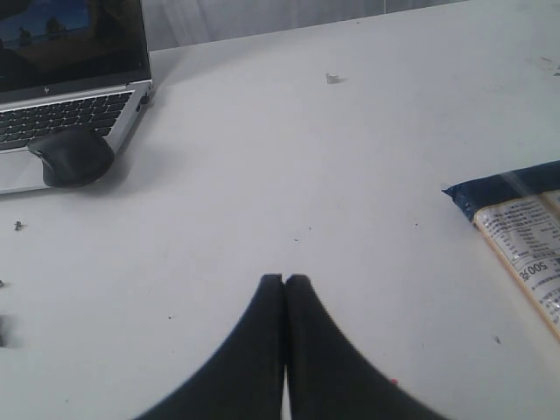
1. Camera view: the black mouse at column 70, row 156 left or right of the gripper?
Left
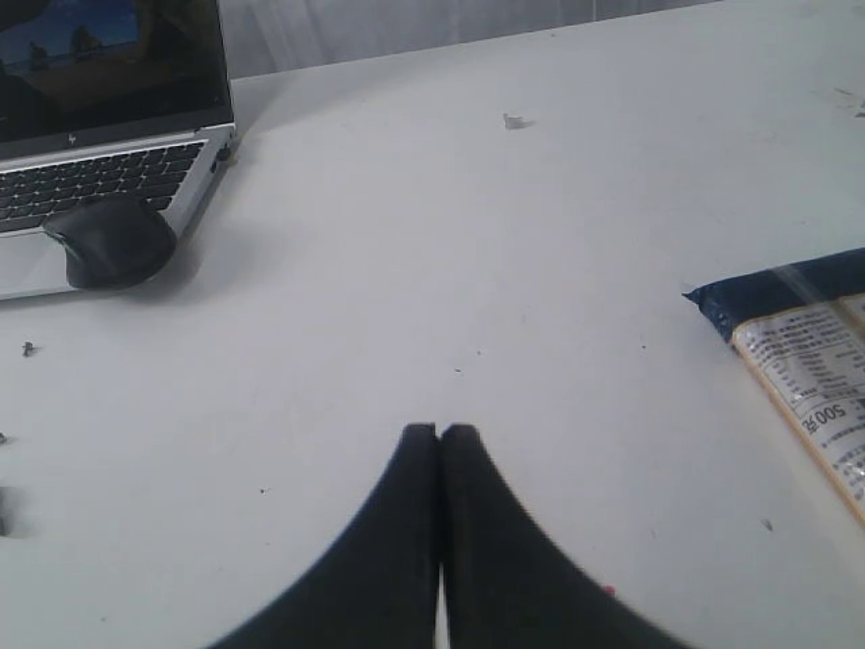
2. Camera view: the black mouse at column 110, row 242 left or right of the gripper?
Left
